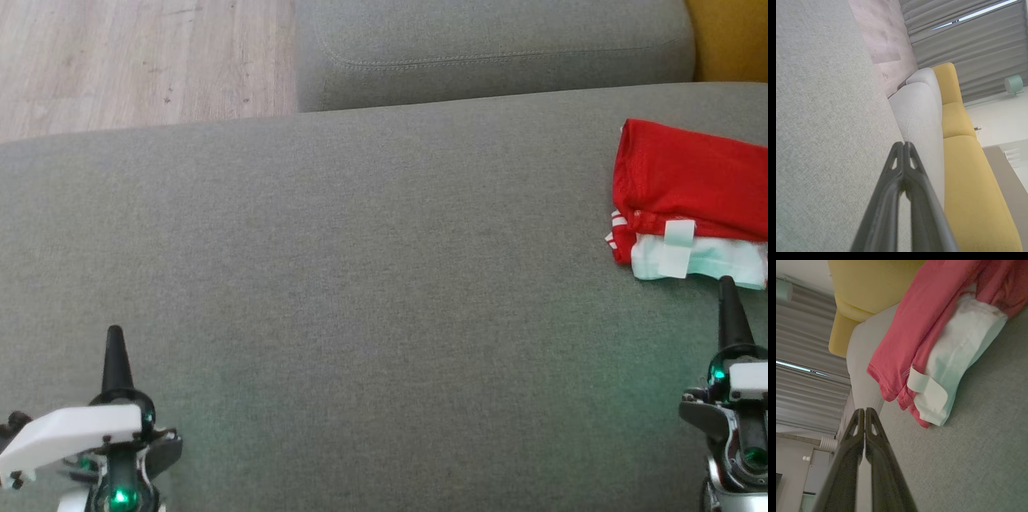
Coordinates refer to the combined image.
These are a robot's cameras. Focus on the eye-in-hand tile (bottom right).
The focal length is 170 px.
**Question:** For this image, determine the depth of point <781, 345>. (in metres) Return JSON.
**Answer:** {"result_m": 3.06}

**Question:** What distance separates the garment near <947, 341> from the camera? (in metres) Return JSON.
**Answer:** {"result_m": 0.18}

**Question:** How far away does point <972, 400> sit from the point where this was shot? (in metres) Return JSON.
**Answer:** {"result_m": 0.18}

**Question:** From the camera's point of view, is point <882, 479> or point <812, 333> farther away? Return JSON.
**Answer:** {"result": "point <812, 333>"}

